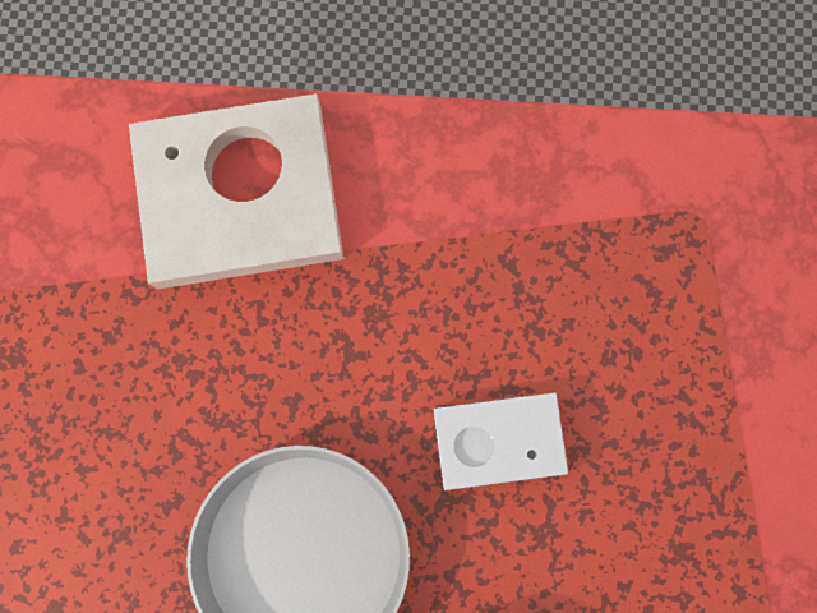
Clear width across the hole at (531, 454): 0.5 centimetres
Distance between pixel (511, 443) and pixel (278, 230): 16.4 centimetres
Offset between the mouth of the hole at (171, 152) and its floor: 1.4 centimetres
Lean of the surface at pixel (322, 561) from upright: 90°
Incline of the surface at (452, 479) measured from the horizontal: 0°
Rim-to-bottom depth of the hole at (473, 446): 0.4 centimetres
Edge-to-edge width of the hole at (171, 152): 0.8 centimetres
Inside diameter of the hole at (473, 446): 2.1 centimetres
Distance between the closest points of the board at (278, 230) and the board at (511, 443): 9.5 centimetres
